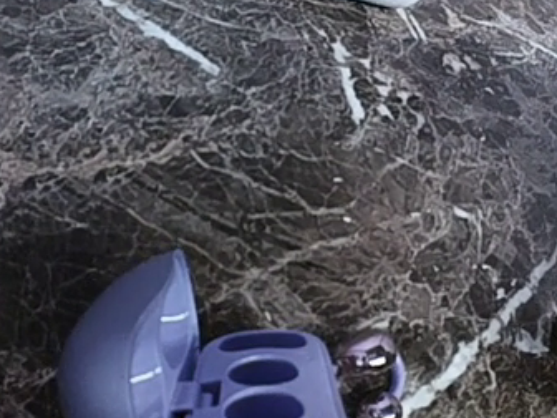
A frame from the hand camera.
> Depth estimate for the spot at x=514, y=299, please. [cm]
The camera is 20.0 cm from the spot at x=514, y=299.
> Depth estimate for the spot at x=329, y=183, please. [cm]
The camera is 18.4 cm from the spot at x=329, y=183.
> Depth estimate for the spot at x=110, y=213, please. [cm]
The camera is 14.6 cm from the spot at x=110, y=213.
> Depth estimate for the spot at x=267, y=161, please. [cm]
The camera is 17.7 cm from the spot at x=267, y=161.
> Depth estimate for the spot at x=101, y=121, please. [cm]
The camera is 15.7 cm from the spot at x=101, y=121.
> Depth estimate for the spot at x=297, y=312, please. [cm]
The camera is 15.8 cm from the spot at x=297, y=312.
